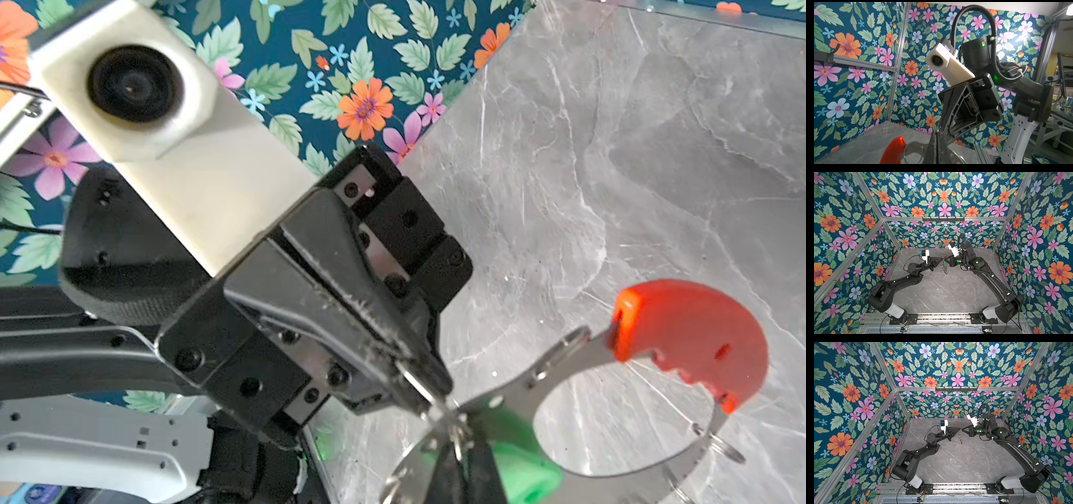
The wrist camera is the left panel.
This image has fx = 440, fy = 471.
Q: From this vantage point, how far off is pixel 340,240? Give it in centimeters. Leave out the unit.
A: 13.5
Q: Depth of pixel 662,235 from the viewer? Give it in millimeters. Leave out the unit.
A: 420
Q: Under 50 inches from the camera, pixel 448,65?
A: Yes.
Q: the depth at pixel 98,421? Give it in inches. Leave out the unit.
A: 16.6
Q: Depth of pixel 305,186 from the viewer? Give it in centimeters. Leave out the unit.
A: 16.3
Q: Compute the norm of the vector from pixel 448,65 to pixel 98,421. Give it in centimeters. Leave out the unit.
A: 66.6
